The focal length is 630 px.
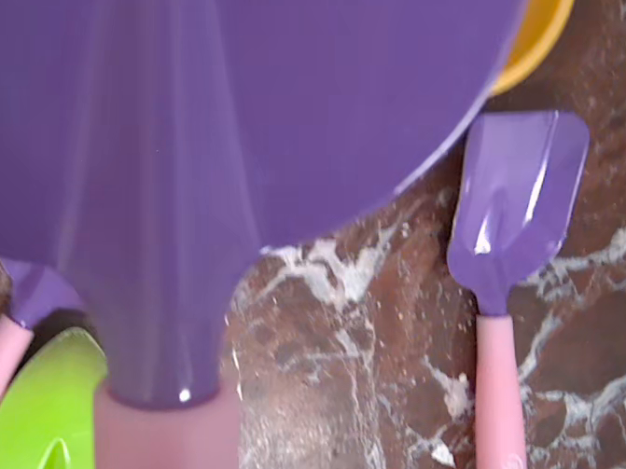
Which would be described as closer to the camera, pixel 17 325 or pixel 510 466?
pixel 17 325

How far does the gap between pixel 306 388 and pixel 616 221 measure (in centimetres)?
20.1

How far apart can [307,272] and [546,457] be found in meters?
0.192

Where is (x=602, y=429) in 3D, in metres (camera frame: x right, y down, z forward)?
(0.169, 0.112, 0.423)

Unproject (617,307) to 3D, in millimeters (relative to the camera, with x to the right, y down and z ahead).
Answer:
(172, 41, 414)

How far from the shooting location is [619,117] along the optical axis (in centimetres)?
39.6

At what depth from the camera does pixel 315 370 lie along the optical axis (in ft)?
1.123

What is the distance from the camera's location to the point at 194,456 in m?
0.068

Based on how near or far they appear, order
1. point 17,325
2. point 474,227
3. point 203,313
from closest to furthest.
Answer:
point 203,313 < point 17,325 < point 474,227

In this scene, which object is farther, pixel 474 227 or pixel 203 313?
pixel 474 227

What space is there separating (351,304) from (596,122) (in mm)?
167

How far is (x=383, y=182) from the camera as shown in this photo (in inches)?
2.97

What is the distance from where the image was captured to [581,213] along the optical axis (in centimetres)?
39.5

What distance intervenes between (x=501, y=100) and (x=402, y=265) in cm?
9.6

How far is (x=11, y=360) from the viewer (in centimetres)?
26.2

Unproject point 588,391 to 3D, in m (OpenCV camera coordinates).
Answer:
(0.158, 0.089, 0.415)

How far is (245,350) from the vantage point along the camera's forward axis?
1.067 feet

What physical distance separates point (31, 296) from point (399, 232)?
7.60 inches

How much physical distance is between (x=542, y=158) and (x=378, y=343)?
4.79 inches

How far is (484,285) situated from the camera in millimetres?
366

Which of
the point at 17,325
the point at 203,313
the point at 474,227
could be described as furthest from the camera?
the point at 474,227

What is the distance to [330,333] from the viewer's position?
13.51 inches
